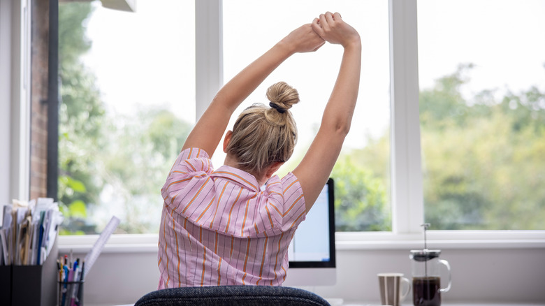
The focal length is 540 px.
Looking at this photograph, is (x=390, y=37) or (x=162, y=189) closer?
(x=162, y=189)

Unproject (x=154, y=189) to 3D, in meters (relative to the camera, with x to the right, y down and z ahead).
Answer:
(-0.54, 0.17, 2.46)

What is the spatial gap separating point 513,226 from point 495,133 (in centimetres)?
42

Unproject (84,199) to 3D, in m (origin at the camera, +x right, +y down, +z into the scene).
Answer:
(-0.87, 0.22, 2.49)

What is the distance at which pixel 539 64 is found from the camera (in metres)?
2.45

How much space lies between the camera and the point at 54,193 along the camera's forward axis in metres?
2.51

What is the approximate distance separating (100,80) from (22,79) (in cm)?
34

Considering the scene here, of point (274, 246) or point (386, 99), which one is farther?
point (386, 99)

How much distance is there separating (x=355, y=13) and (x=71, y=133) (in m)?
1.45

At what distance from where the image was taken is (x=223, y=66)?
247 cm

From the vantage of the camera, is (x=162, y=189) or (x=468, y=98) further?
(x=468, y=98)

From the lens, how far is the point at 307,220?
2.02 metres

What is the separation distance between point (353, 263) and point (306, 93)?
0.79 meters

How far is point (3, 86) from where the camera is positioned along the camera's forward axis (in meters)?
2.42

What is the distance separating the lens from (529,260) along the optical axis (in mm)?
2205

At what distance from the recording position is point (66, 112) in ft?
8.36

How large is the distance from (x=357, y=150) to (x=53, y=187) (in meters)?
1.42

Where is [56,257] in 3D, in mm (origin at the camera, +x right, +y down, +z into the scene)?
(-841, 406, 2080)

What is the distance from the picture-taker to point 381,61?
246cm

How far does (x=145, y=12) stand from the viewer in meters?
2.56

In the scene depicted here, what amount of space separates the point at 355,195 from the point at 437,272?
0.49 m
